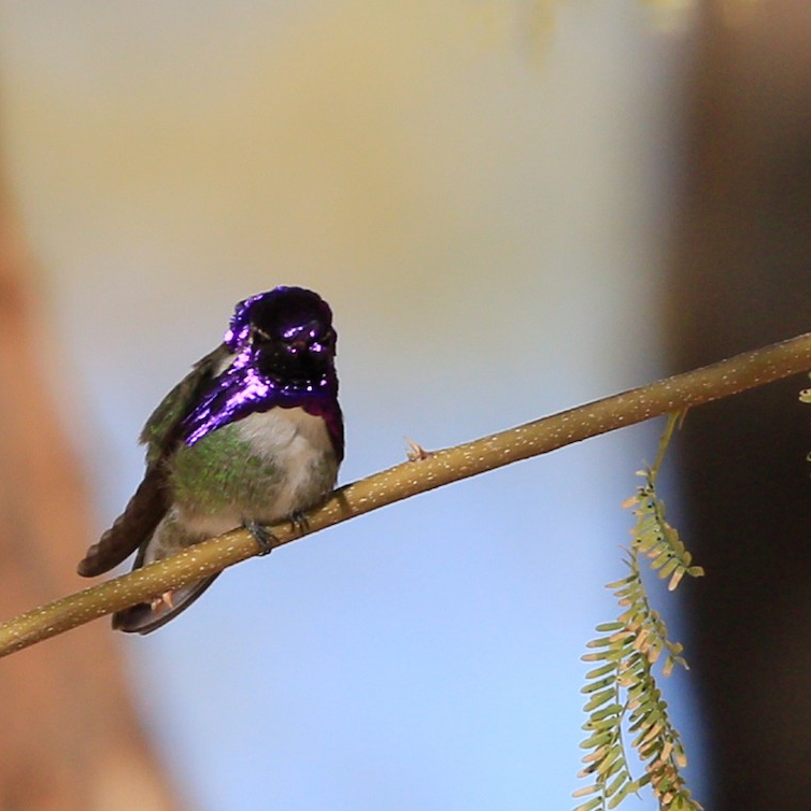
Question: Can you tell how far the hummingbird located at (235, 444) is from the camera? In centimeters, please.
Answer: The camera is 32.2 cm from the hummingbird located at (235, 444).

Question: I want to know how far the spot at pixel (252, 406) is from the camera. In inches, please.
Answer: About 12.3 in from the camera.

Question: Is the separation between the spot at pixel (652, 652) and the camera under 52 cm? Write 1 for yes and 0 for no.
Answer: 1

